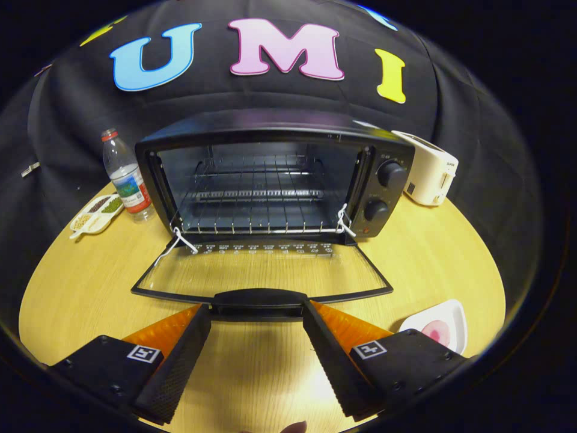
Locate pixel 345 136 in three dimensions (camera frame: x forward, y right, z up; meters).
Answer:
(0.185, 0.065, 0.097)

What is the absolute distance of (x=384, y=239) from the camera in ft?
1.063

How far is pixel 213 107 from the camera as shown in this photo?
457mm

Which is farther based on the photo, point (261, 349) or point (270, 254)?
point (270, 254)

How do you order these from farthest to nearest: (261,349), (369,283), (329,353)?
1. (369,283)
2. (261,349)
3. (329,353)

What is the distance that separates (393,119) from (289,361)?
85.0cm

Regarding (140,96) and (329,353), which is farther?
(140,96)

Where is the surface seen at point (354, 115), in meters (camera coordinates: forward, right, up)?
(0.557, 0.247, 0.396)

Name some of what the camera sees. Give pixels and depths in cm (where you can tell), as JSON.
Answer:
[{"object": "divided snack dish", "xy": [97, 213], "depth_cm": 30.5}, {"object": "small white plate", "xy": [448, 322]}, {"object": "dark door handle", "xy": [259, 298], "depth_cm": 14.5}, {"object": "desk", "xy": [66, 288]}]

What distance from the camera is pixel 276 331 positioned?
185 mm

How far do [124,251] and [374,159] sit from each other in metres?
0.434

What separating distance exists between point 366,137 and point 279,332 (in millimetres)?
269

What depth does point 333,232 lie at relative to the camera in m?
0.280

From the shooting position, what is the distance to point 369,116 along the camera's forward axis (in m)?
0.562

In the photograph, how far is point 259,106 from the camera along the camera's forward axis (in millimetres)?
488

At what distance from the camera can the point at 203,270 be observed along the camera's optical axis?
24.9cm

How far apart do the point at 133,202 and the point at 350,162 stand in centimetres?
38.1

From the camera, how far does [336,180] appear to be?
292 millimetres
